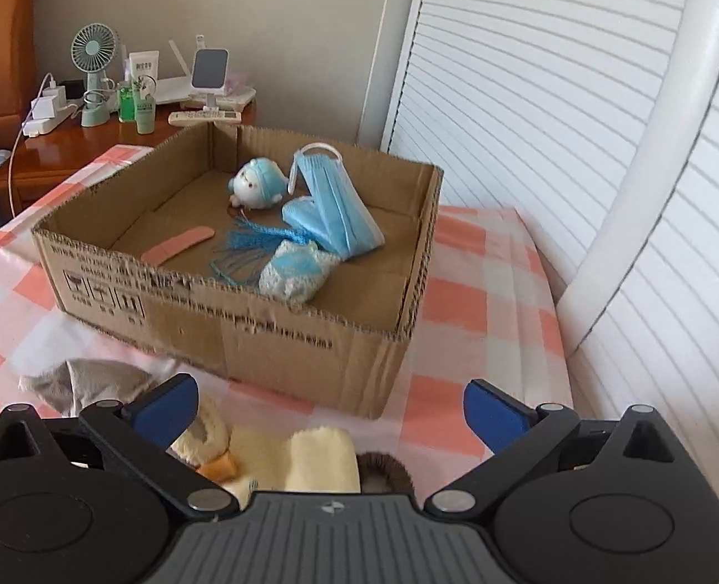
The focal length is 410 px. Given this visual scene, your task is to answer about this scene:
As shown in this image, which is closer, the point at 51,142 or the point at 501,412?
the point at 501,412

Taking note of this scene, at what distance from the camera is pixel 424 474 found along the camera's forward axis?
22.6 centimetres

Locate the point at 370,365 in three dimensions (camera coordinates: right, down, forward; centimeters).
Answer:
(0.6, 3.8, 21.1)

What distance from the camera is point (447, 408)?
265mm

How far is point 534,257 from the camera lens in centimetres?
43.4

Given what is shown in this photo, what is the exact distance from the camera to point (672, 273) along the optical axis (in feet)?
0.833

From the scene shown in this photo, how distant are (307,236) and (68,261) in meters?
0.194

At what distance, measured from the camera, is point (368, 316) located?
294mm

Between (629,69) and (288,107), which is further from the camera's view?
(288,107)

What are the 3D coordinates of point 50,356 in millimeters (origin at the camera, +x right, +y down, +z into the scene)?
(-219, 48, 233)

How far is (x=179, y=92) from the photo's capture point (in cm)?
73.7

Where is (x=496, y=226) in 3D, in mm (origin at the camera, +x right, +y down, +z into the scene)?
(163, -77, 470)

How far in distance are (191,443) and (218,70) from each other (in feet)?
2.233

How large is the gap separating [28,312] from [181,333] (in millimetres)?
159

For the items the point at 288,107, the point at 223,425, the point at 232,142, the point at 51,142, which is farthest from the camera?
the point at 288,107

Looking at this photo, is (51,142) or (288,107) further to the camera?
(288,107)

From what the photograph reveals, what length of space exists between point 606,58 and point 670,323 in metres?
0.276

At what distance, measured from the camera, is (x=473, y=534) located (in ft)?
0.166

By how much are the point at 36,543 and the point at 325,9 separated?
102.4cm

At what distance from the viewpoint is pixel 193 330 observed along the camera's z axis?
0.226 m

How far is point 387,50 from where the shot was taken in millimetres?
874

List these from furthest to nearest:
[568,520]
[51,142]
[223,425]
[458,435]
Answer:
[51,142] > [458,435] > [223,425] > [568,520]

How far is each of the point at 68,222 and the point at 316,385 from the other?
21.4 centimetres
